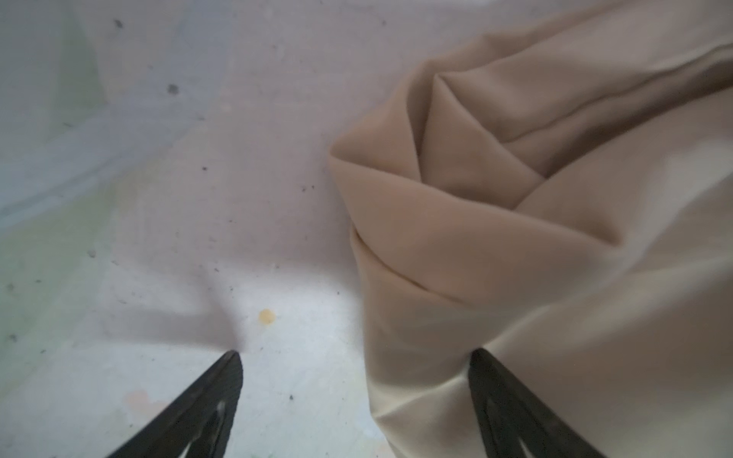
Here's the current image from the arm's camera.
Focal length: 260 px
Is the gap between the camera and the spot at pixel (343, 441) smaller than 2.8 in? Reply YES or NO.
NO
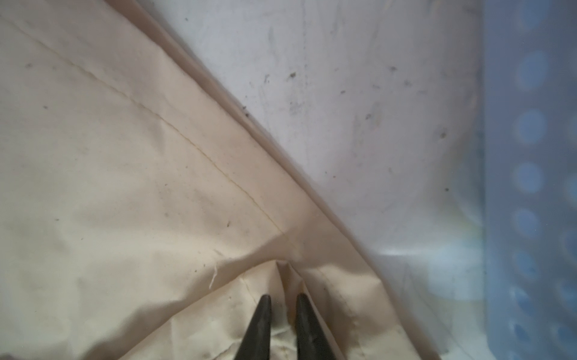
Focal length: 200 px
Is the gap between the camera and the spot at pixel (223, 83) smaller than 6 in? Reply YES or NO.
YES
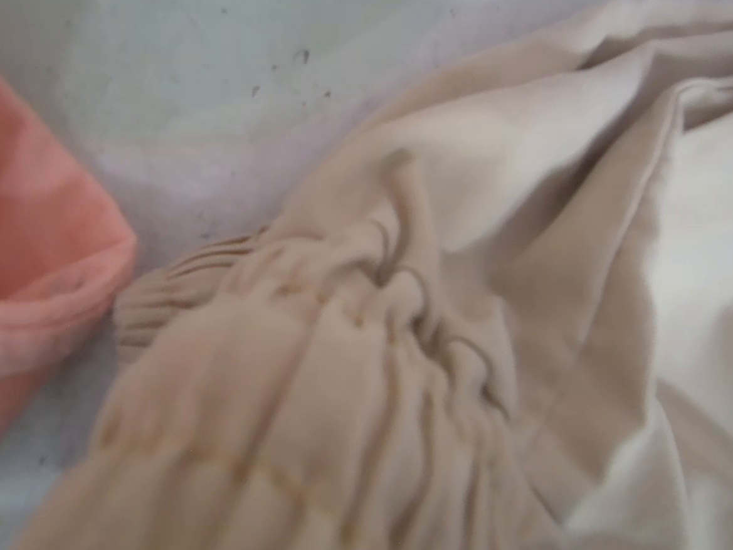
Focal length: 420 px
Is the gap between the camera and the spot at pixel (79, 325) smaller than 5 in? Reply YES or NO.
YES
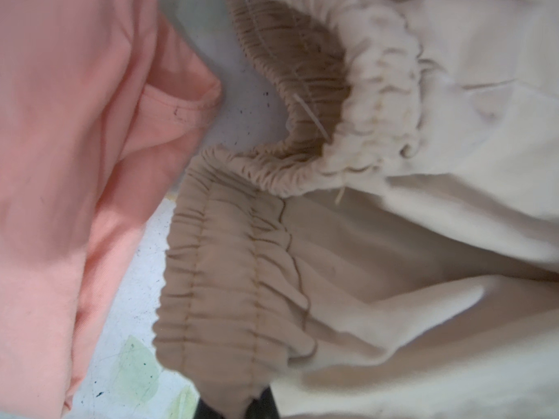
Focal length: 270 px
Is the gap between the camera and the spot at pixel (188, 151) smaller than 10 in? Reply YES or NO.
YES
